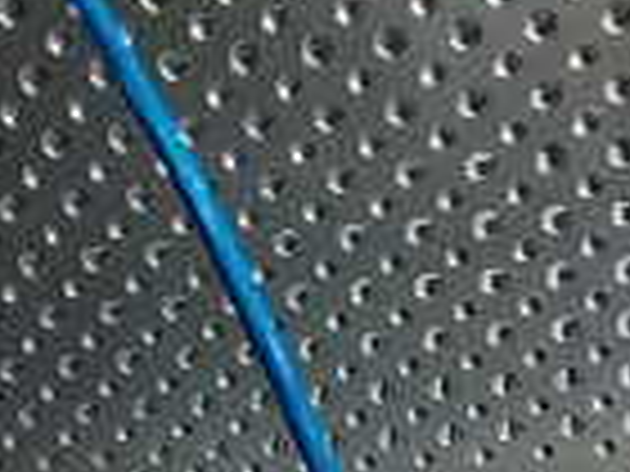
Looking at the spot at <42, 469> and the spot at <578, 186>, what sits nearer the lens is the spot at <578, 186>.
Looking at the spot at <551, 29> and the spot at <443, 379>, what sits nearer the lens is the spot at <551, 29>.
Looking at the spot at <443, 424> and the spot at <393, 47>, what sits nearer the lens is the spot at <393, 47>.
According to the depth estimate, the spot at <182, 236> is 0.40 metres from the camera.
